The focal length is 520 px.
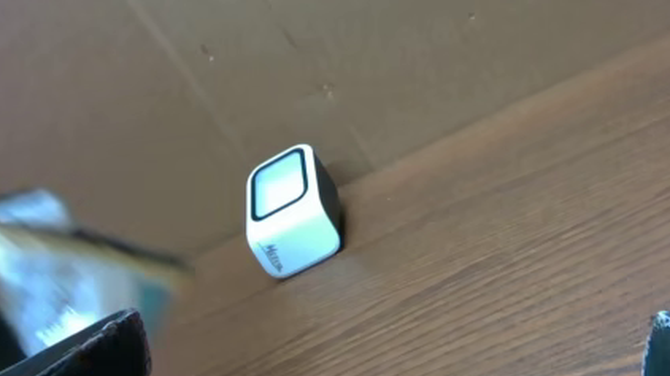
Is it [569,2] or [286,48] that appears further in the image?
[286,48]

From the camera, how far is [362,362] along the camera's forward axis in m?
0.39

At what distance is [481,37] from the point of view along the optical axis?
566 mm

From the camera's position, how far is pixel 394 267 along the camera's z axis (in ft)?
1.52

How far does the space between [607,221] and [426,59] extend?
1.008ft

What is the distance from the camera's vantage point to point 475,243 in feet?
1.39

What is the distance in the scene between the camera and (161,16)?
2.028 feet

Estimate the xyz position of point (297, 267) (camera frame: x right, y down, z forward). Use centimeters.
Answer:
(-3.7, 8.1, 55.0)

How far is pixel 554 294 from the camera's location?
0.33m

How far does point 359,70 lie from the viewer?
2.004 ft

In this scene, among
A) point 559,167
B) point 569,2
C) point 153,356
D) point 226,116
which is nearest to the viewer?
point 559,167

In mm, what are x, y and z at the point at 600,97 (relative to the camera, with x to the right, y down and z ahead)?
(271, -92, 492)

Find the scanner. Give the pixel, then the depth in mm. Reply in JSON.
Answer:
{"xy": [291, 211], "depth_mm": 536}

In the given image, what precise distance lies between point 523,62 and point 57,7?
55.4 cm

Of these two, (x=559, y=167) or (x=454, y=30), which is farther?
(x=454, y=30)

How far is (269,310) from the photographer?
0.53m

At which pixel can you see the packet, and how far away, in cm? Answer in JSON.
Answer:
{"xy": [50, 264], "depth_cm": 30.2}

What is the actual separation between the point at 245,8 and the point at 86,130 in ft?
0.93

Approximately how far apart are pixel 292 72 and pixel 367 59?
0.09m
